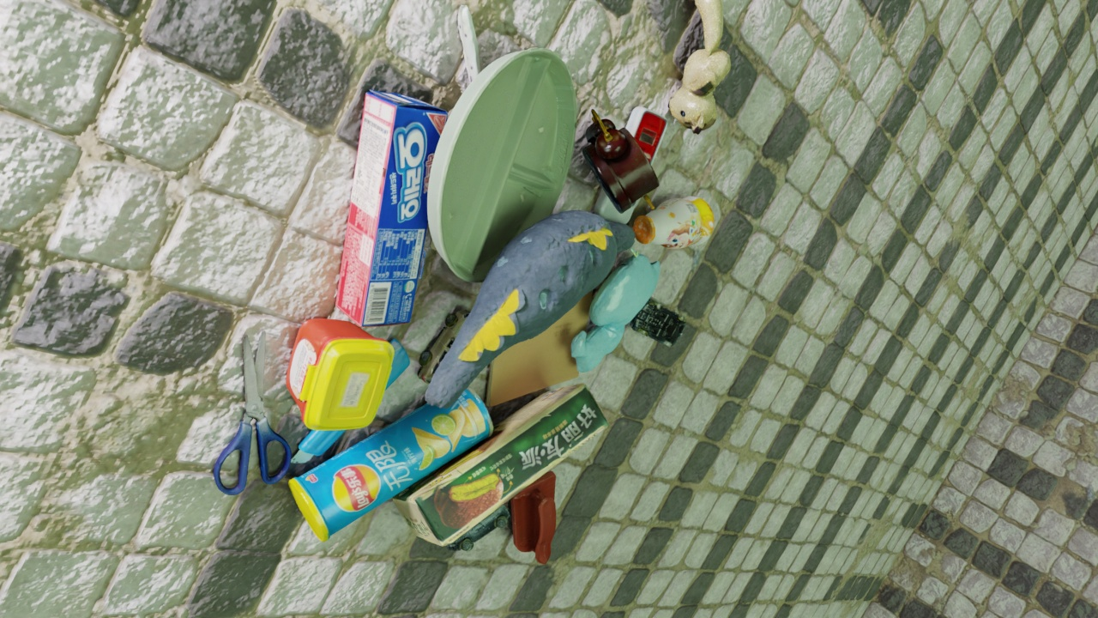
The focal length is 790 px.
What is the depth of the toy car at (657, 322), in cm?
106.8
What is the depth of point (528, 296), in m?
0.76
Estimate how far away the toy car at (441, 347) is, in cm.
85.0
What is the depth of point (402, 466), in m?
0.80
